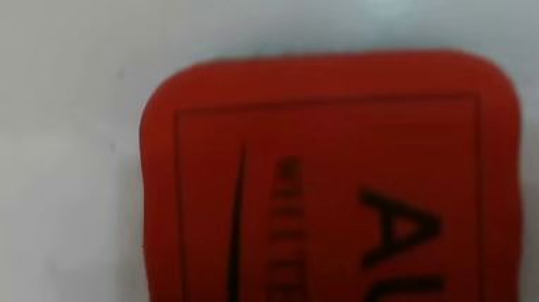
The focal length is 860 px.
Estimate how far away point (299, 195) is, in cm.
11.4
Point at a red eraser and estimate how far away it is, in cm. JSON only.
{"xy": [333, 216], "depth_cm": 11.5}
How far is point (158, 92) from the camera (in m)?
0.113
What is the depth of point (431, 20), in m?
0.132
